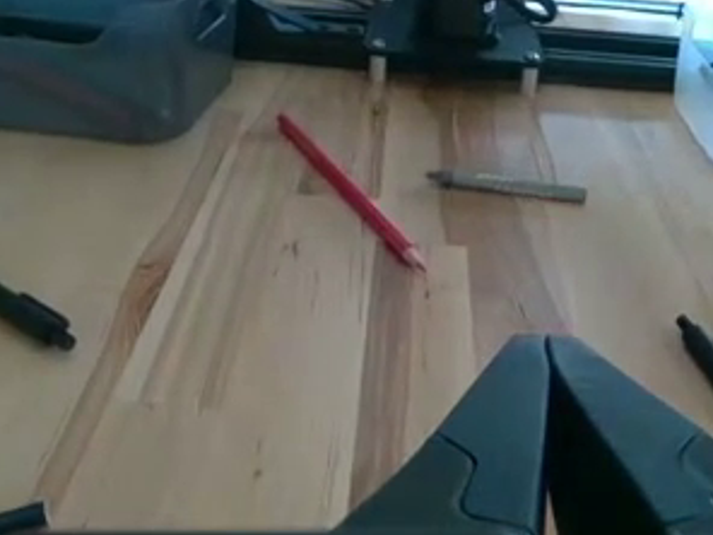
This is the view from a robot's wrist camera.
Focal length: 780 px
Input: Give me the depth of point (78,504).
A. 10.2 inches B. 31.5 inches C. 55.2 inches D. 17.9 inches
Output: A
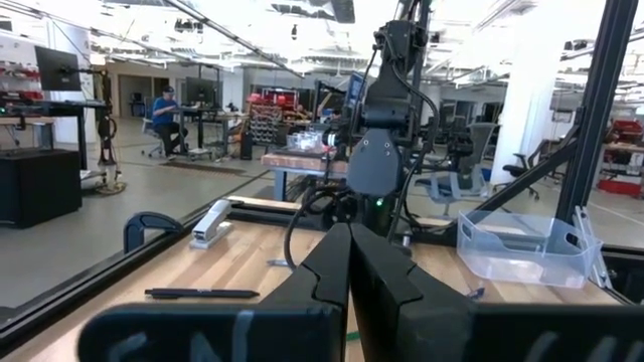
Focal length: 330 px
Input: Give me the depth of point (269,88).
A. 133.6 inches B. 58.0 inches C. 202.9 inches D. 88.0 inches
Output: C
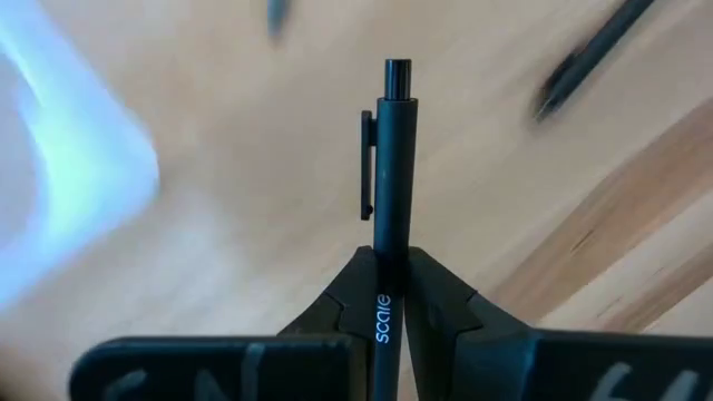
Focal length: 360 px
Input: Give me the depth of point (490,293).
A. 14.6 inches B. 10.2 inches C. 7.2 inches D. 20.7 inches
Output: C
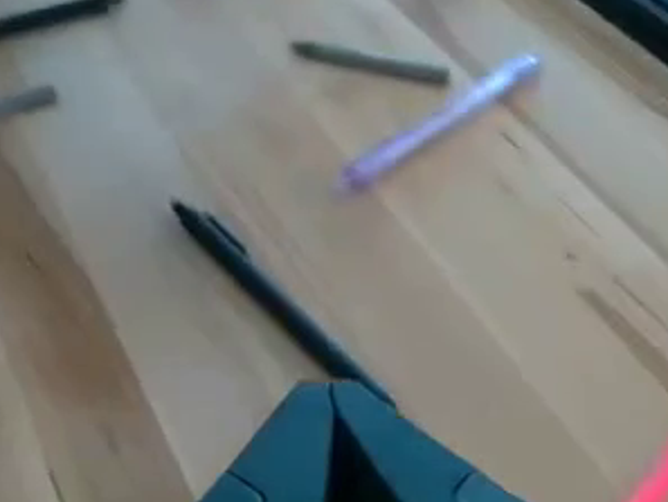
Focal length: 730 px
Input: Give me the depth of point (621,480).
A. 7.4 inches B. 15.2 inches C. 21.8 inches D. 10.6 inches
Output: D
